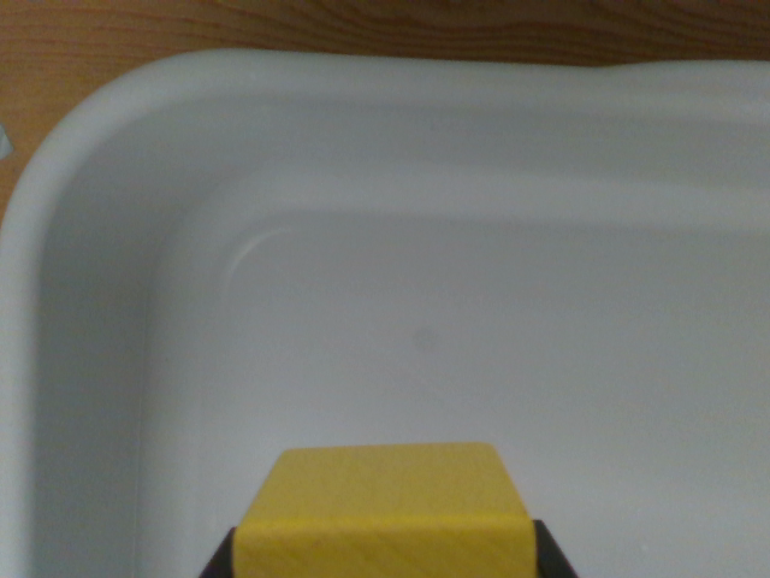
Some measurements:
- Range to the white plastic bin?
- Approx. 39.6 cm.
